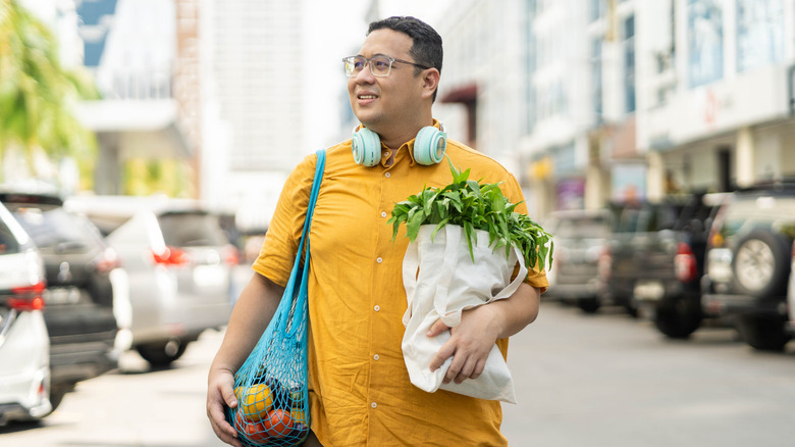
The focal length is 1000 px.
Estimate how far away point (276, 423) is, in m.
2.451
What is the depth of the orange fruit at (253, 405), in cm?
244.9
